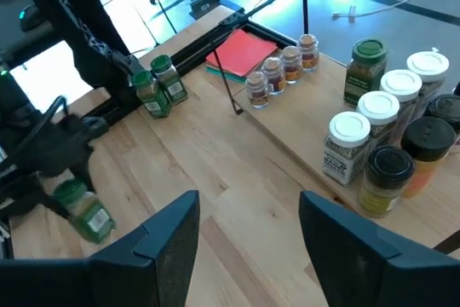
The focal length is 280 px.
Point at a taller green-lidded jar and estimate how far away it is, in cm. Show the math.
Location: (365, 60)
Edges: (357, 100), (374, 39)
Span in pixels = √((374 − 357)² + (100 − 39)²) = 63 px
Real span ≈ 9.3 cm
Depth = focal length × real span ÷ span in pixels = 280 × 9.3 ÷ 63 = 41.3 cm
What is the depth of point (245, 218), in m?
0.453
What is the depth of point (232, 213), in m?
0.464
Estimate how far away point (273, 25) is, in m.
2.133
